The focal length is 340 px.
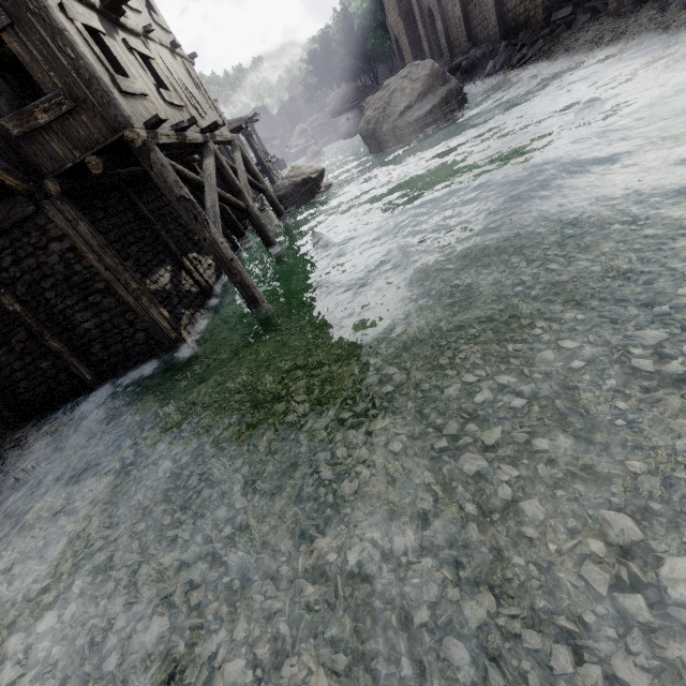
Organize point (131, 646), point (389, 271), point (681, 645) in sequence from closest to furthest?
1. point (681, 645)
2. point (131, 646)
3. point (389, 271)

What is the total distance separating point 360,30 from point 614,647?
69.0 meters

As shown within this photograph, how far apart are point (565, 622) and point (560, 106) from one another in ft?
49.3

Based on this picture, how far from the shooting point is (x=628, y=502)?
2.74 metres

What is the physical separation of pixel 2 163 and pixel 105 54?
323 cm

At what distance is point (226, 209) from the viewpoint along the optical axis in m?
16.2

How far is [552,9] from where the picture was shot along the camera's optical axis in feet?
57.7

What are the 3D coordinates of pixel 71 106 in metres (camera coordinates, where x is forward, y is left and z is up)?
(6.34, 5.02, 4.37)

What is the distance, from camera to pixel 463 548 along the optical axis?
298 cm

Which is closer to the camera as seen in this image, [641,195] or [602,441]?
[602,441]

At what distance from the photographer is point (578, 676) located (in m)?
2.16

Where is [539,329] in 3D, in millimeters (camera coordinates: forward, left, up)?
(4586, -2630, 179)

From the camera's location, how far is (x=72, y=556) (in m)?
4.83

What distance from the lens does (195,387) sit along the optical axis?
7523 mm

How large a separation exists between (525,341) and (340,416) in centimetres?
270

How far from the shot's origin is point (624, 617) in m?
2.24

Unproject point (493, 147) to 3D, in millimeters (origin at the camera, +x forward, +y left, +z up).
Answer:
(12297, -5399, 7013)

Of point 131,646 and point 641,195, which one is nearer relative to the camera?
point 131,646

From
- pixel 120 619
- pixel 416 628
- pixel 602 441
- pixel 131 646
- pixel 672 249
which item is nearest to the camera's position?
pixel 416 628

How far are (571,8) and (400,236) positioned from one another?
59.7 feet

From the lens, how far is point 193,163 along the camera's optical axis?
15023 millimetres

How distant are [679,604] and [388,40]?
61.1 meters

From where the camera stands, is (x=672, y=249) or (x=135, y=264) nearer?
(x=672, y=249)
